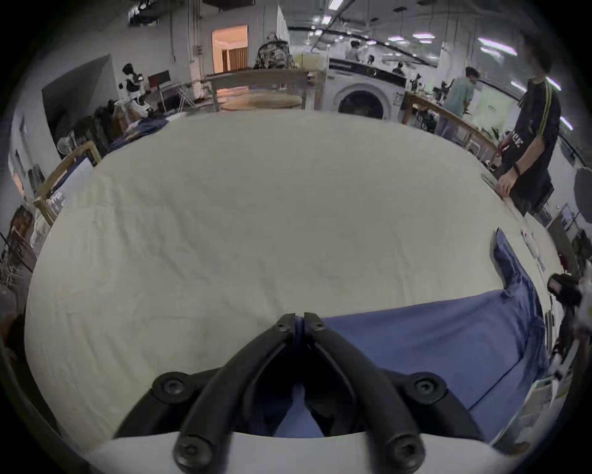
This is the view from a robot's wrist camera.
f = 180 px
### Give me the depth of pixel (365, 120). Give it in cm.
approximately 61.3 centimetres

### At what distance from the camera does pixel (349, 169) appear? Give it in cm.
approximately 33.7 centimetres

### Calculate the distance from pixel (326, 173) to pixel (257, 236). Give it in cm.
approximately 19.0 centimetres

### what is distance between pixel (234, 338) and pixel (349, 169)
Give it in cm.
approximately 35.1 centimetres

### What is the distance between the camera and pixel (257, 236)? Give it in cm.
approximately 22.6 centimetres

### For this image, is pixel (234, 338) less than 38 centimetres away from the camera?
yep

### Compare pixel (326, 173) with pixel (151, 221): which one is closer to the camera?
pixel (151, 221)

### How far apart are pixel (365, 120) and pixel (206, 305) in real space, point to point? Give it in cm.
approximately 83.3 centimetres

